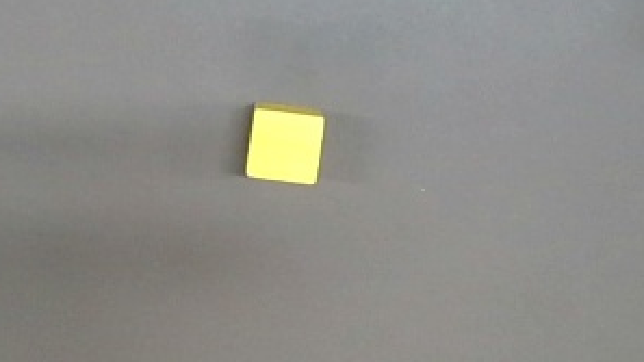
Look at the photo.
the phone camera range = not in frame
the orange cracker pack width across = no orange cracker pack in view
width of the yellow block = 5.5 cm
